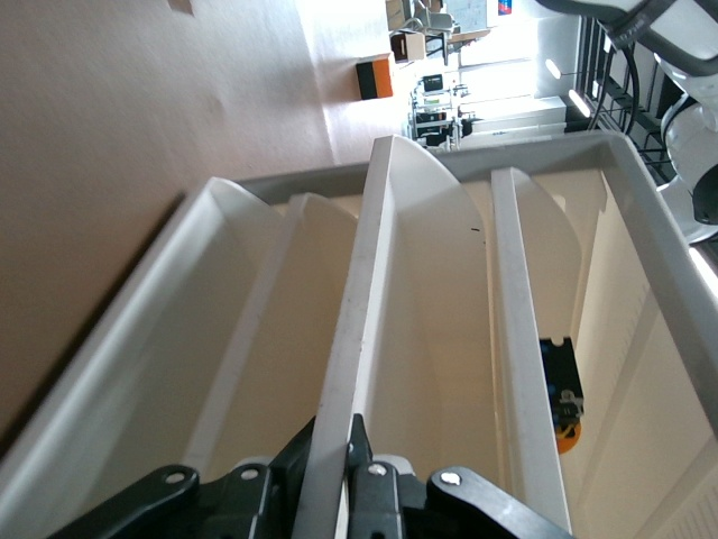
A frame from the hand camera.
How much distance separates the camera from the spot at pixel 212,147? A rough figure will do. Approximately 0.35 m
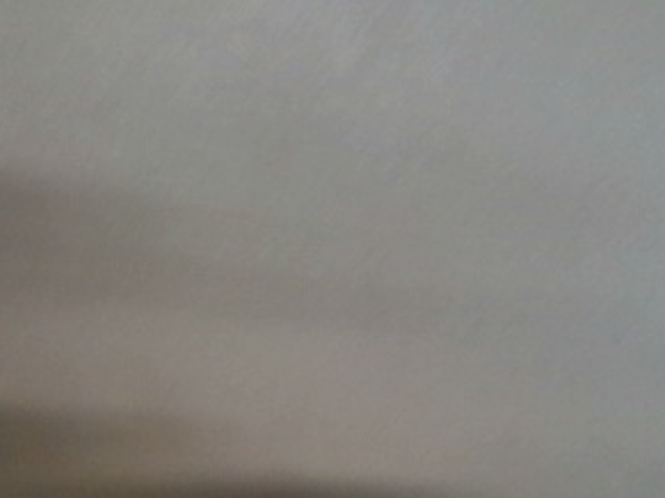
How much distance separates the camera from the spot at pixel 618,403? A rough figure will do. Approximately 0.32 m
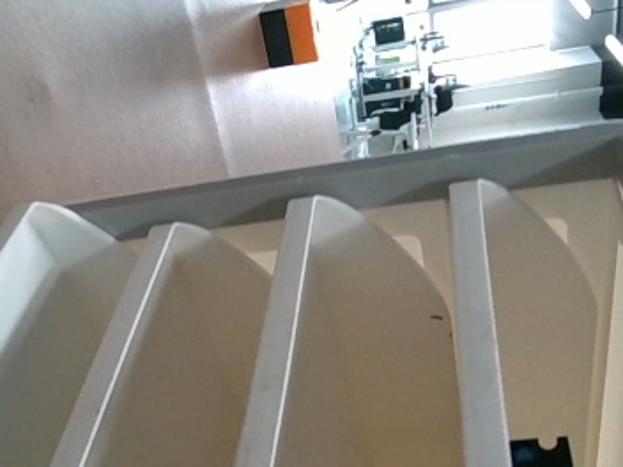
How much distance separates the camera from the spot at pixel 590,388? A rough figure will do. Approximately 0.34 m
